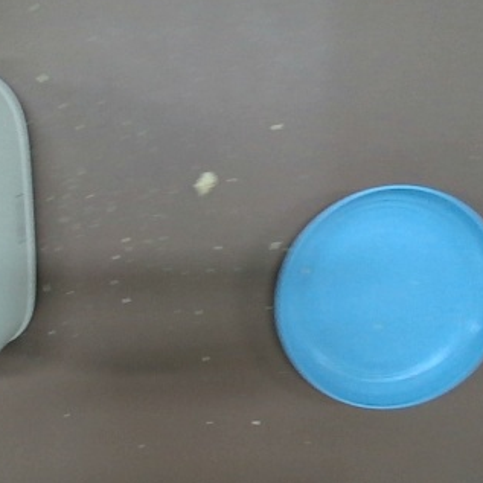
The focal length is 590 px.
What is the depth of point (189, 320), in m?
0.531
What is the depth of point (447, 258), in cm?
51.4
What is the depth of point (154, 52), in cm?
47.9
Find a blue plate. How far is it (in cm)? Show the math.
Location: (392, 288)
Edges: (391, 186), (391, 407)
Apparent size = 407 - 186 = 221 px
Actual size: about 19.9 cm
Depth = focal length * actual size / apparent size = 590 * 19.9 / 221 = 53.1 cm
